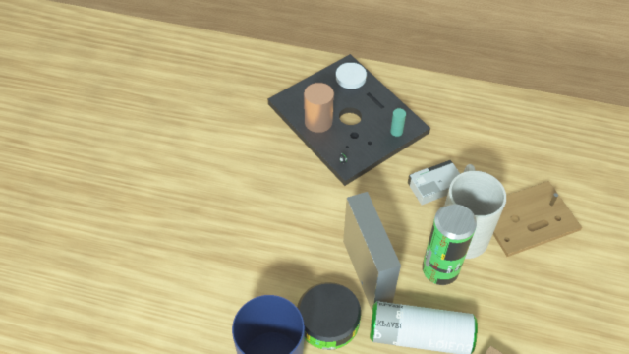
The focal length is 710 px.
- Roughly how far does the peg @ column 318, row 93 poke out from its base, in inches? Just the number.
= 2.6
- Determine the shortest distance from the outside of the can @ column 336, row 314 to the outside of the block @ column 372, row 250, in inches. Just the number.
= 0.7
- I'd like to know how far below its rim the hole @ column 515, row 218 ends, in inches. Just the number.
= 0.2
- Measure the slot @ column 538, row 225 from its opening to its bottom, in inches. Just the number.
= 0.3
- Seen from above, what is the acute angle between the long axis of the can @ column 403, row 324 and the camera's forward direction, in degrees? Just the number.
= 82
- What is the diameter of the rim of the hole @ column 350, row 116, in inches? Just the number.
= 1.5
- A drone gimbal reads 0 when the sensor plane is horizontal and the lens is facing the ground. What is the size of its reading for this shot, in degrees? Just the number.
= 36
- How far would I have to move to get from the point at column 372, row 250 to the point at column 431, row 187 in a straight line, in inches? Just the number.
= 8.3
